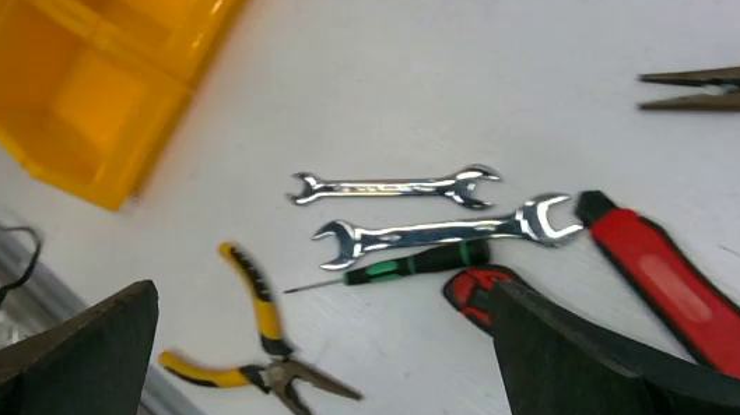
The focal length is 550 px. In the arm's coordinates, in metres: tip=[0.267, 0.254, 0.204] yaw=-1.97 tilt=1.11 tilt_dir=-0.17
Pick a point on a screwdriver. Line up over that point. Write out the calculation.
Screwdriver: pixel (465, 255)
Where the gripper would land: (465, 313)
Error right in the image ~ 0.003 m
Error up in the image ~ 0.035 m
Image right, in the arm's axes = (cos(yaw), sin(yaw)) = (cos(-1.97), sin(-1.97)) = (-0.389, -0.921)
Image up, in the arm's axes = (-sin(yaw), cos(yaw)) = (0.921, -0.389)
Move = error right * image right + error up * image up = 0.003 * (-0.389, -0.921) + 0.035 * (0.921, -0.389) = (0.031, -0.016) m
Goal = tip + move = (0.267, 0.254) + (0.031, -0.016) = (0.298, 0.238) m
Distance to move = sqrt(0.031**2 + (-0.016)**2) = 0.035 m
Lined up to begin with (within 0.02 m)? 0.035 >= 0.02, so no
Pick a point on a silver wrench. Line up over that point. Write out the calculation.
Silver wrench: pixel (458, 186)
Where the gripper would land: (465, 313)
Error right in the image ~ -0.002 m
Error up in the image ~ 0.081 m
Image right, in the arm's axes = (cos(yaw), sin(yaw)) = (cos(-1.97), sin(-1.97)) = (-0.389, -0.921)
Image up, in the arm's axes = (-sin(yaw), cos(yaw)) = (0.921, -0.389)
Move = error right * image right + error up * image up = -0.002 * (-0.389, -0.921) + 0.081 * (0.921, -0.389) = (0.075, -0.030) m
Goal = tip + move = (0.267, 0.254) + (0.075, -0.030) = (0.342, 0.224) m
Distance to move = sqrt(0.075**2 + (-0.030)**2) = 0.081 m
Lined up to begin with (within 0.02 m)? 0.081 >= 0.02, so no
